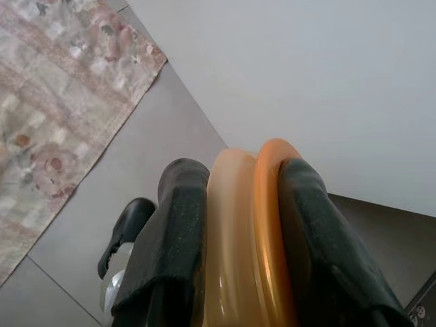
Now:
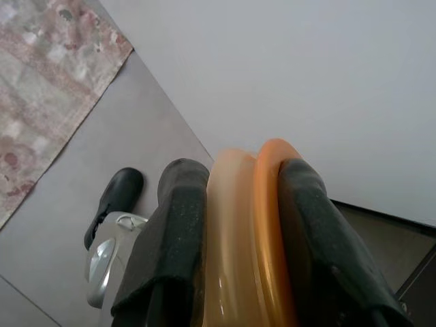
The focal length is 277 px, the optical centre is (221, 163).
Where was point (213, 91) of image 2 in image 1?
[251, 100]
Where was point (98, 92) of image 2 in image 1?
[134, 101]
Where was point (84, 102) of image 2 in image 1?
[122, 110]
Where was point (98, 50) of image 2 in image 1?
[135, 61]
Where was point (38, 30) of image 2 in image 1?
[82, 44]
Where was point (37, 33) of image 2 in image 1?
[81, 47]
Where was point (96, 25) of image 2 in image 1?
[134, 39]
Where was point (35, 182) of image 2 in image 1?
[76, 185]
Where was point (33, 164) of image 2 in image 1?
[76, 168]
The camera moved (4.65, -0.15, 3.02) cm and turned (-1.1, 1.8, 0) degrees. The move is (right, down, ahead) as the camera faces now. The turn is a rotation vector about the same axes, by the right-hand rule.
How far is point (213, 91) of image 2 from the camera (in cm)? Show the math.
In image 1: (251, 100)
Lens distortion: small
Without the rotation = (251, 100) rotated by (1.1, -1.8, 0) degrees = (242, 95)
Shift in x = 242 − 213 = 29 px
Pixels from centre = 242 − 221 = 21 px
Depth = (focal length × move right − pixels from centre × move ahead) / shift = (277 × 4.65 − 21 × 3.02) / 29 = (1288.05 − 63.42) / 29 = 1224.63 / 29 = 42.2 cm
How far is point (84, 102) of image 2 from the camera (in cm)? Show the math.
In image 1: (122, 110)
Lens distortion: small
Without the rotation = (122, 110) rotated by (1.1, -1.8, 0) degrees = (112, 104)
Shift in x = 112 − 84 = 28 px
Pixels from centre = 112 − 221 = -109 px
Depth = (focal length × move right − pixels from centre × move ahead) / shift = (277 × 4.65 − (-109) × 3.02) / 28 = (1288.05 − (-329.18)) / 28 = 1617.23 / 28 = 57.8 cm
